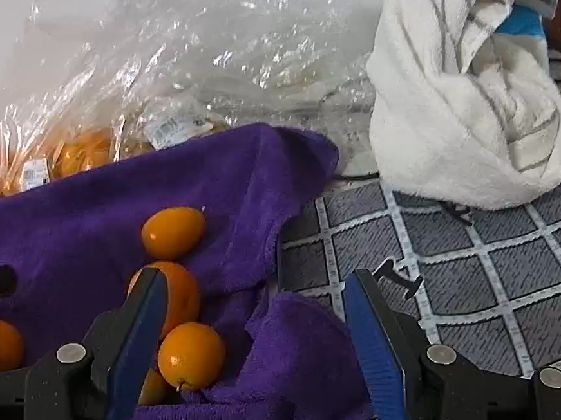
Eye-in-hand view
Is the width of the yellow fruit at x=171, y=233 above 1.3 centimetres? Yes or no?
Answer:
yes
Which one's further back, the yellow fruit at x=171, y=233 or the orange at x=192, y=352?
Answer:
the yellow fruit
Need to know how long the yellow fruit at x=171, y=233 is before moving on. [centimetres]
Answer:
about 4.3 centimetres
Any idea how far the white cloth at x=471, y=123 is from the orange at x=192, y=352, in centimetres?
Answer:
about 17.3 centimetres
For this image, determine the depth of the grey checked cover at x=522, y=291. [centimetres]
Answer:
about 15.6 centimetres
